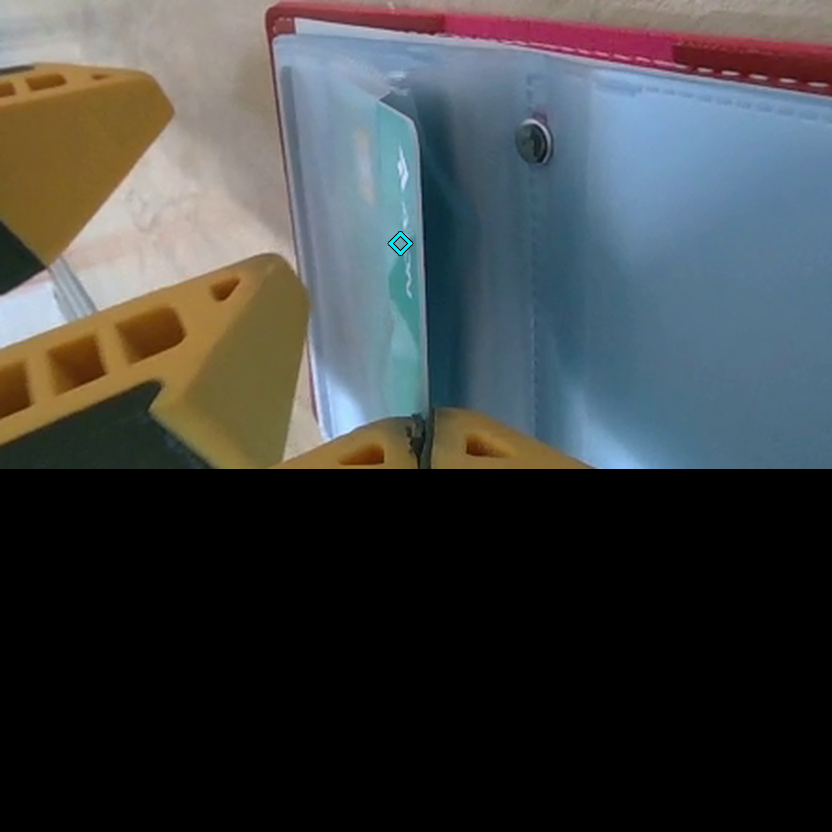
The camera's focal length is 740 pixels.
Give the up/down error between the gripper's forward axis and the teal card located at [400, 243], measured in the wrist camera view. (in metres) up by 0.023
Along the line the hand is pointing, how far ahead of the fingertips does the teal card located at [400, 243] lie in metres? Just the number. 0.013
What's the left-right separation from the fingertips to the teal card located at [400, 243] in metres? left by 0.004
